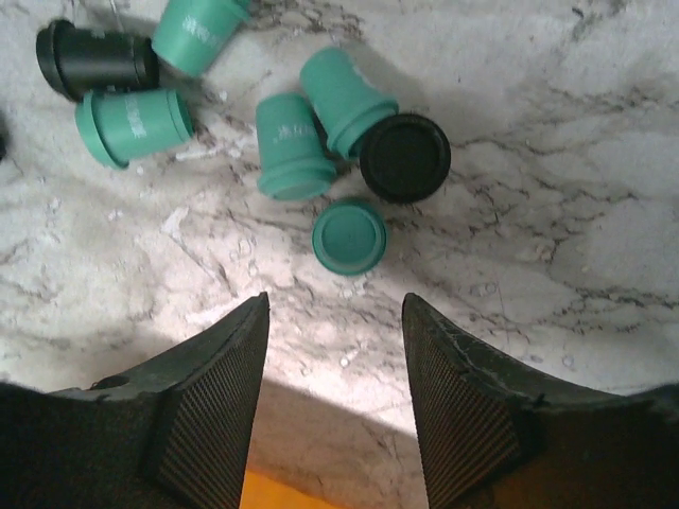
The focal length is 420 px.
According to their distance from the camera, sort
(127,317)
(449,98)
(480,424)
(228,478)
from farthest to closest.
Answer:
(127,317), (449,98), (228,478), (480,424)

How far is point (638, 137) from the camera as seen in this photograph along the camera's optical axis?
196 millimetres

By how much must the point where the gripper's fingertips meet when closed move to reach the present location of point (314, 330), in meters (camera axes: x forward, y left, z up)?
(0.065, 0.008, -0.020)

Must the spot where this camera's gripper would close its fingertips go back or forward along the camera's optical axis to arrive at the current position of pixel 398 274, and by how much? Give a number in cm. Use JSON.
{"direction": "forward", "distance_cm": 6.0}

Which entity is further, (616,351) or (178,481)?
(616,351)

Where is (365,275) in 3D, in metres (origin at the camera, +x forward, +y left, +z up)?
(0.210, -0.012, -0.009)

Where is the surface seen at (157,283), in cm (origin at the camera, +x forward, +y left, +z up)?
(21.8, 9.7, -1.4)

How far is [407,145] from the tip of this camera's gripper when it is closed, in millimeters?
70

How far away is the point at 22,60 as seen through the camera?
21.4 centimetres

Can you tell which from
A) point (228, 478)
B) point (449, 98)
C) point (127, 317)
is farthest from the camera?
point (127, 317)

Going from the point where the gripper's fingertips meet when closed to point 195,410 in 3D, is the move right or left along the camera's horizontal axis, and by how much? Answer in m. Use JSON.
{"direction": "left", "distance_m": 0.022}

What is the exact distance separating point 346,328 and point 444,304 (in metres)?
0.05

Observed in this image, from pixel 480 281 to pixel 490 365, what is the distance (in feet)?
0.42

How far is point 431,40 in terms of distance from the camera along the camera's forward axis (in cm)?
19.9

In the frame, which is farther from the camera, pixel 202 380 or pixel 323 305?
pixel 323 305

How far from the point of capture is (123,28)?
209 millimetres

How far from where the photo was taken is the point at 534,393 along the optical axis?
0.214ft

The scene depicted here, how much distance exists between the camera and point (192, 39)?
0.18 meters

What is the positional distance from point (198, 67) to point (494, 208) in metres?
0.16

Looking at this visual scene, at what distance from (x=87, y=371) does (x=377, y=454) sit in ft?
0.53

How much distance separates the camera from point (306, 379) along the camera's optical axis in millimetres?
217

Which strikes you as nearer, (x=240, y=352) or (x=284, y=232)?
(x=240, y=352)

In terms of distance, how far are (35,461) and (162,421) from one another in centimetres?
2.3

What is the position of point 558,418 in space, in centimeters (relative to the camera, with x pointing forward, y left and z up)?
(4.4, -2.3, -1.7)

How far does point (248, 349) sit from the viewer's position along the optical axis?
0.12 metres

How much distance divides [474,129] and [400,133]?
2.27 inches

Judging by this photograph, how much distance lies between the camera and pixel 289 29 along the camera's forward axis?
20.3 cm
